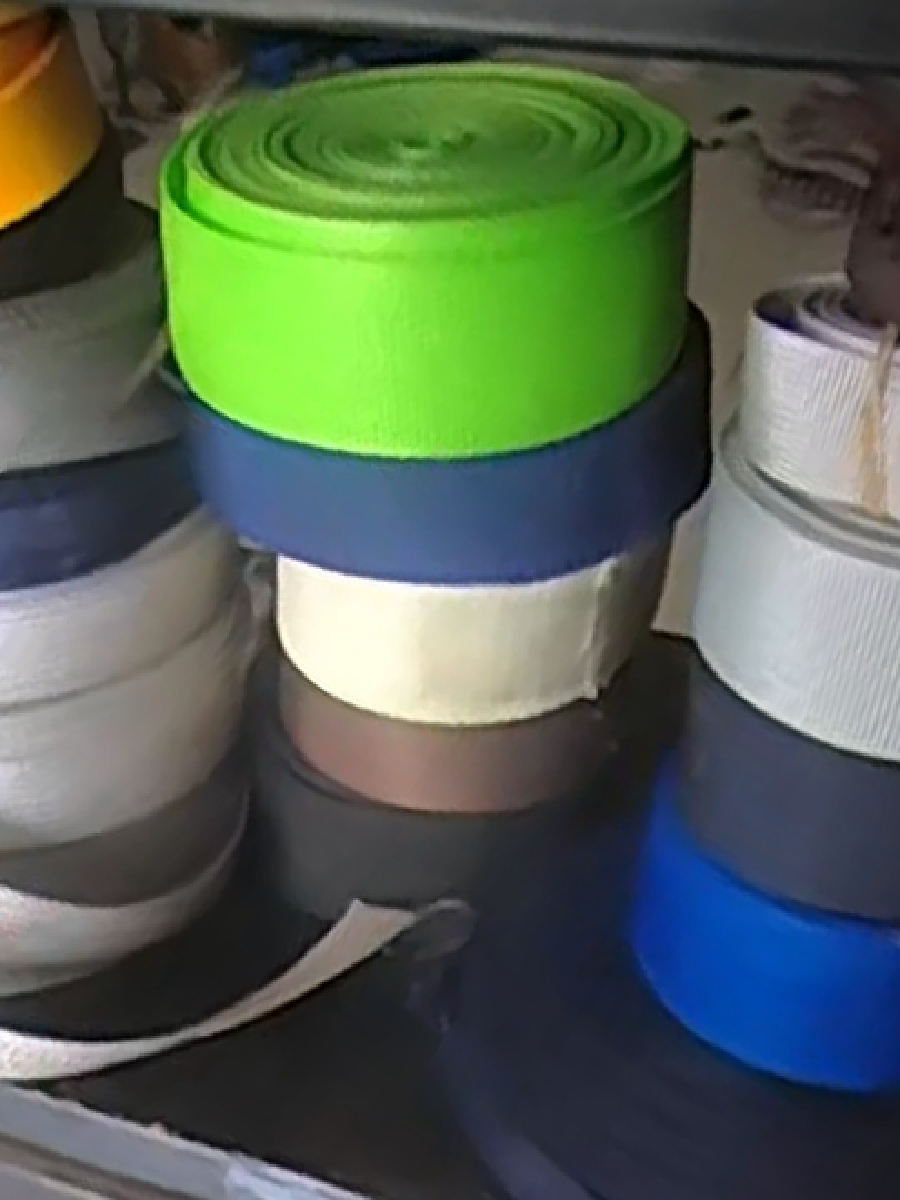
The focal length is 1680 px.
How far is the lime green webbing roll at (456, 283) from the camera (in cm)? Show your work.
Edge pixels: (162, 259), (688, 259)
Real span ≈ 10.1 cm
Apparent span = 688 − 162 = 526 px
Depth = focal length × real span ÷ apparent span = 1680 × 10.1 ÷ 526 = 32.3 cm
